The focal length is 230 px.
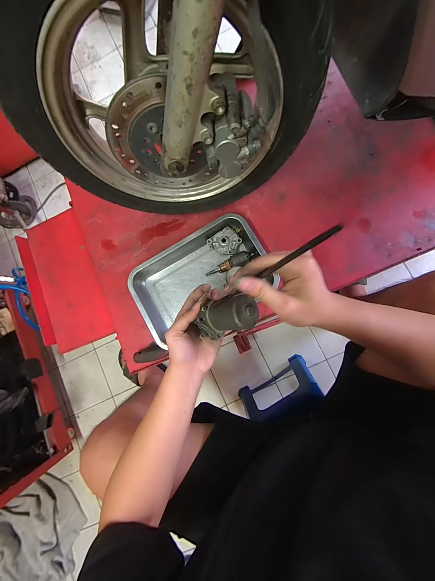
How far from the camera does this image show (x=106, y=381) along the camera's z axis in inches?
35.92

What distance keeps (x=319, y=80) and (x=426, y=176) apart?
0.406 m

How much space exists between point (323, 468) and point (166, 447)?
0.209m

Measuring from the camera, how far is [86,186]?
43.5 cm

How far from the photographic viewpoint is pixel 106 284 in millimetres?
592

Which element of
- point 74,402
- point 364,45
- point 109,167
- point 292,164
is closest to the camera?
point 364,45

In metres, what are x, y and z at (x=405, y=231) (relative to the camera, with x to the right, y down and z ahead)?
(0.422, -0.132, 0.511)

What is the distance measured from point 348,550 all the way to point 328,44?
1.678 feet

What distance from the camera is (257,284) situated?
257mm

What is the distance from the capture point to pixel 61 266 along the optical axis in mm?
630

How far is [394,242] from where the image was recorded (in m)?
0.513

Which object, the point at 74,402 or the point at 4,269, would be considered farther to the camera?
the point at 4,269

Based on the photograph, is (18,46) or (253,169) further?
(253,169)

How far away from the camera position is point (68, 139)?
1.133 feet

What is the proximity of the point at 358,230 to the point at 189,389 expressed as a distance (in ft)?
1.647

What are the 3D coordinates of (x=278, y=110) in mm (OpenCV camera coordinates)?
(90, -264, 335)

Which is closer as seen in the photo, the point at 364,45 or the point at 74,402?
the point at 364,45

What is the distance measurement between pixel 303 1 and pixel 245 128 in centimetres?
11.6

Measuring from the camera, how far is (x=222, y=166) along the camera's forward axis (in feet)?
1.082

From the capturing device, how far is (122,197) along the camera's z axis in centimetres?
47.3

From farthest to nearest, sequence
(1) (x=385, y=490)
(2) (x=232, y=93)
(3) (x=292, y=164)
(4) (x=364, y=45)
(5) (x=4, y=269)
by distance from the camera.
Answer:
1. (5) (x=4, y=269)
2. (3) (x=292, y=164)
3. (4) (x=364, y=45)
4. (2) (x=232, y=93)
5. (1) (x=385, y=490)

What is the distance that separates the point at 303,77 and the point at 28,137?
0.392 metres

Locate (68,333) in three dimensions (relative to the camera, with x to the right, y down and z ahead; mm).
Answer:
(-399, 115, 612)
